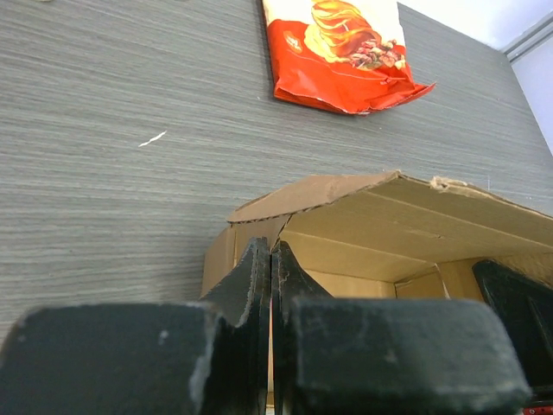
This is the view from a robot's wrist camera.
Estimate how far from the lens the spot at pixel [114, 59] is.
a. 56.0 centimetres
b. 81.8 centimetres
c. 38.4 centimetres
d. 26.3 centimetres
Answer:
d
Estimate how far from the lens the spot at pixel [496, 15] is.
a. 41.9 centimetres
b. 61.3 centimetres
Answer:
b
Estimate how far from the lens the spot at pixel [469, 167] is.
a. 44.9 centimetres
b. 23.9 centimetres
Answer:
a
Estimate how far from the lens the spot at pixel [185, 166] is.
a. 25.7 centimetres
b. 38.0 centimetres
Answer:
a
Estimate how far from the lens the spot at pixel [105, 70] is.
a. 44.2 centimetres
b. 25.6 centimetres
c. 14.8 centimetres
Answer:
b
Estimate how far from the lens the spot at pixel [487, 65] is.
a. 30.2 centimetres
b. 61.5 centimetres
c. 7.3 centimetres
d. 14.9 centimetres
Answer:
b
